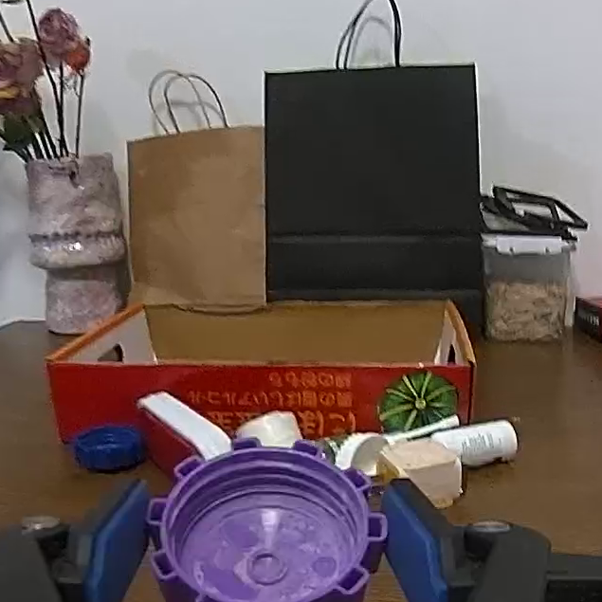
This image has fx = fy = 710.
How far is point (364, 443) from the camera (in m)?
0.443
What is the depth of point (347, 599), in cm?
11.9
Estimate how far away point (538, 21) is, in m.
0.792
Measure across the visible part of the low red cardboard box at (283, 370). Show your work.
Physical size: about 32.4 cm
Edges: (47, 373), (473, 369)
Size in pixels = sqrt((473 - 47)^2 + (373 - 369)^2) = 426 px
